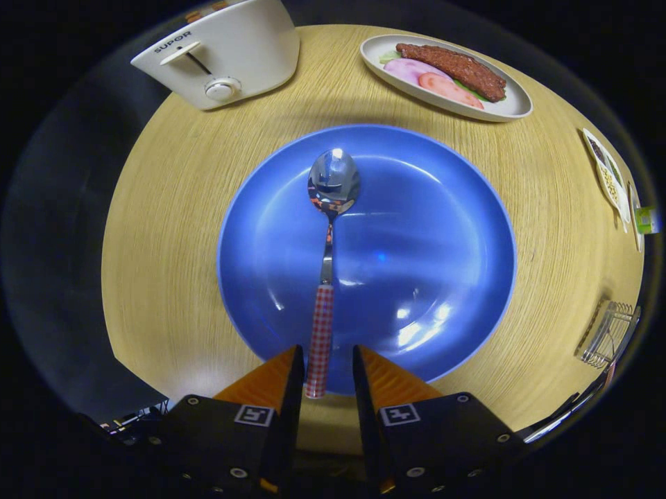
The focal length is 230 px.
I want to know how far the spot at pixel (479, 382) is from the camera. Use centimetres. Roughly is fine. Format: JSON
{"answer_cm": 14}

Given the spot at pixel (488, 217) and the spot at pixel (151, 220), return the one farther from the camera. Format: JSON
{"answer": "spot at pixel (151, 220)"}

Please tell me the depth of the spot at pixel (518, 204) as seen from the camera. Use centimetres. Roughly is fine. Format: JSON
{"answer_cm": 15}

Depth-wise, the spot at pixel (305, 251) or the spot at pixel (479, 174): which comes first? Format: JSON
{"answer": "spot at pixel (479, 174)"}

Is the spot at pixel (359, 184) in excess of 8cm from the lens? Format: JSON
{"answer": true}

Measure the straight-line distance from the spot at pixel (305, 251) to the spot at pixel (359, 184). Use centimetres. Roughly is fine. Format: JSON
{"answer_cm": 7}

